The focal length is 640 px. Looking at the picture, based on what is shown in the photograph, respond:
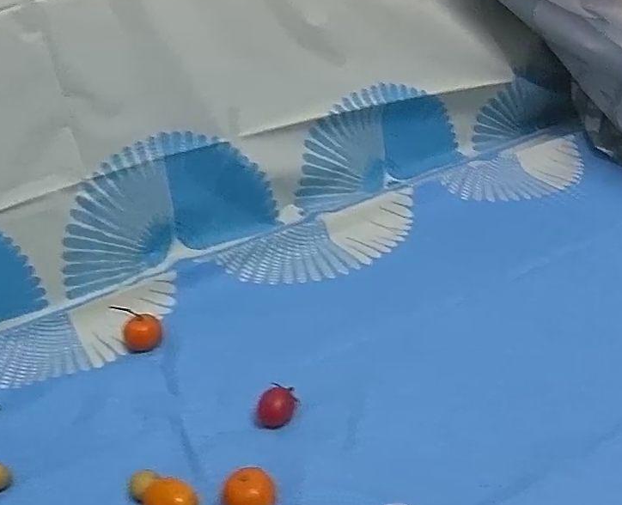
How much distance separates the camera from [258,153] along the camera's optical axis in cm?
75.6

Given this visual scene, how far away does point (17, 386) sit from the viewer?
1.877ft

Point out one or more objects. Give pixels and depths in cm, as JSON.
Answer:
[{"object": "fan-patterned cloth", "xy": [88, 84], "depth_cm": 66.9}, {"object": "lone orange", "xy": [144, 331], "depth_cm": 59.5}]

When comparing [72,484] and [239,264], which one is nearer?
[72,484]

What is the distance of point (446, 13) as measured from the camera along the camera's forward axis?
0.84 meters

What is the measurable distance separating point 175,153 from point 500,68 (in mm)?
485

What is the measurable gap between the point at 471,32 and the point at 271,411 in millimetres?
628

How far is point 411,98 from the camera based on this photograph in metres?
0.84

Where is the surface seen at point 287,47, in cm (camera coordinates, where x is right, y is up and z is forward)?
(-2.0, 24.9, 76.0)

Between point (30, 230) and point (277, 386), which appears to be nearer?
point (277, 386)

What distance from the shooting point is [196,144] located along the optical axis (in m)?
0.73

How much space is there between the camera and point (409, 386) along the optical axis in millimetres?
517

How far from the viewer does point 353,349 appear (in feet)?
1.86

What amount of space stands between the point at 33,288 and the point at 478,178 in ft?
1.86

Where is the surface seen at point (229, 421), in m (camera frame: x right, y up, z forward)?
(-0.064, -0.136, 0.506)

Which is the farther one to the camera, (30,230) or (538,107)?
(538,107)

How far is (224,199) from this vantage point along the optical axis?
0.75 meters

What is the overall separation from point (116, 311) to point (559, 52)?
713mm
